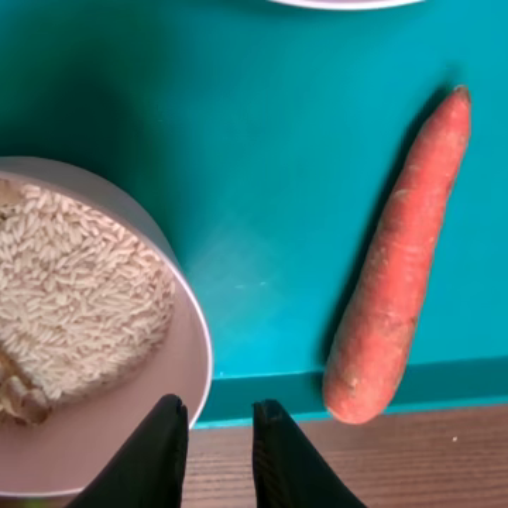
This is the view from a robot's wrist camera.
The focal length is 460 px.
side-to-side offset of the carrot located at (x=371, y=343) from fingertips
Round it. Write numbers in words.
Six centimetres to the right.
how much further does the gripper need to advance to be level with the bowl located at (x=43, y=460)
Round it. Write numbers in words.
Four centimetres.
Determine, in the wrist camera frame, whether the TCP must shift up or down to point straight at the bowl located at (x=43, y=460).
Down.
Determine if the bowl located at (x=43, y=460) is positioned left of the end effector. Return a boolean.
True
